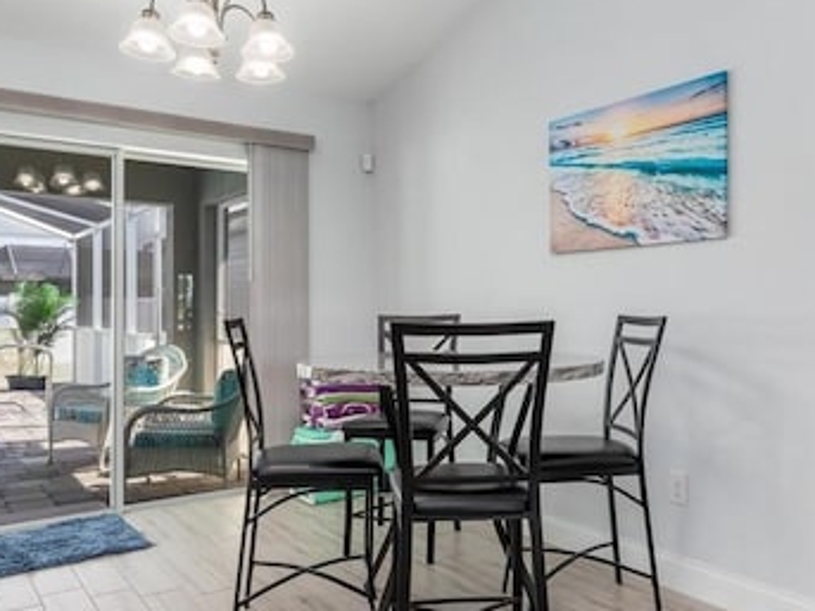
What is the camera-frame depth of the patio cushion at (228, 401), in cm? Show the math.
Edge pixels: (229, 368), (225, 434)
True size parallel to the image plane ~ 38.4 cm
Size in the image = sqrt((229 - 225)**2 + (434 - 368)**2) = 66 px
Focal length ~ 740 px
Depth = focal length * true size / size in the image = 740 * 38.4 / 66 = 430.5 cm
